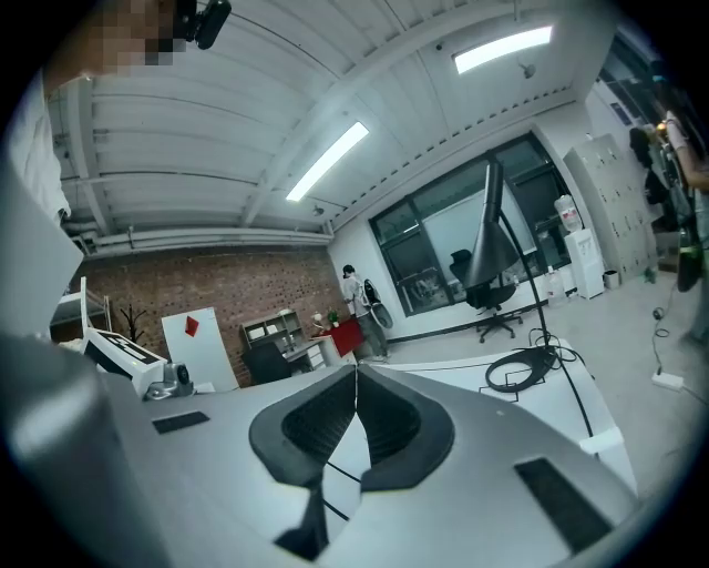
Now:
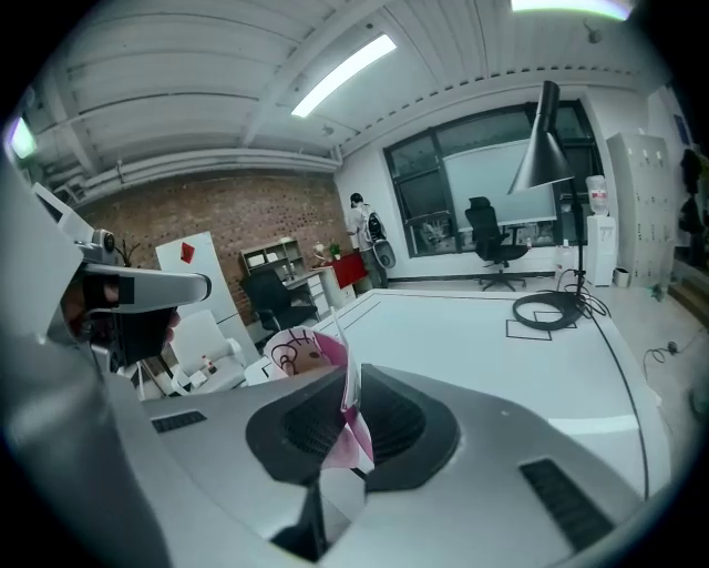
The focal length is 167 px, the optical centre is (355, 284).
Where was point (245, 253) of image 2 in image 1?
[246, 326]
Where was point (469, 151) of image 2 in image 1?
[443, 210]
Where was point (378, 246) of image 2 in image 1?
[375, 309]
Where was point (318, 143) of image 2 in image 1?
[311, 220]
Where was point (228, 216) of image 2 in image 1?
[230, 290]
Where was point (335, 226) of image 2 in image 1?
[331, 295]
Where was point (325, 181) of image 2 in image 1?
[319, 254]
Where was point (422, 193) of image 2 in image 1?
[408, 255]
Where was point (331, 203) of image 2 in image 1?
[326, 273]
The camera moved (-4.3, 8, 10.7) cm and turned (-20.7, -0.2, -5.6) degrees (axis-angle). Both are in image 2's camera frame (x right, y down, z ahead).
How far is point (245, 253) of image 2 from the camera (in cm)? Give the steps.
In image 1: (246, 326)
Lens distortion: too large to triangulate
Depth by eye ≈ 188.5 cm
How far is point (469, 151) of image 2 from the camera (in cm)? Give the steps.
In image 1: (443, 210)
Lens distortion: too large to triangulate
Depth by eye ≈ 187.3 cm
